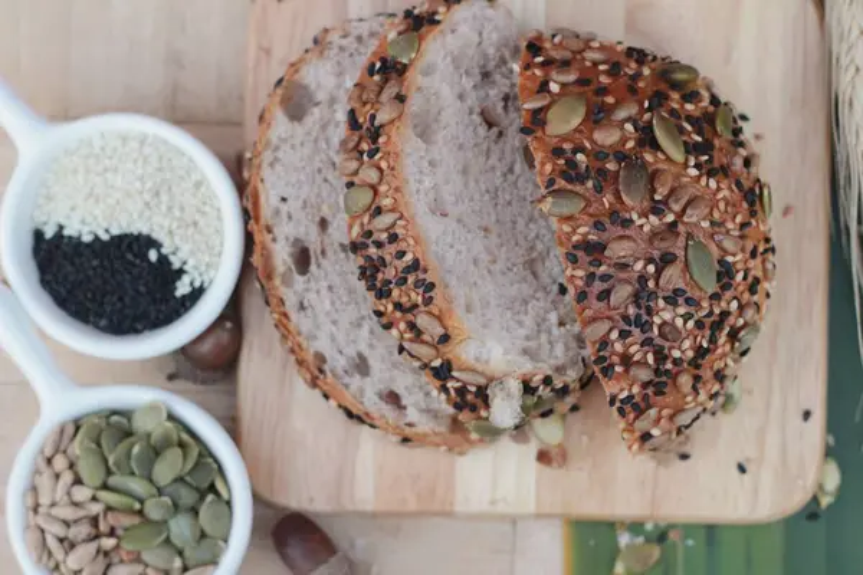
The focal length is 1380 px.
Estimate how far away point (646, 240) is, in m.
0.382
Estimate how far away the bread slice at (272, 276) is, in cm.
41.8
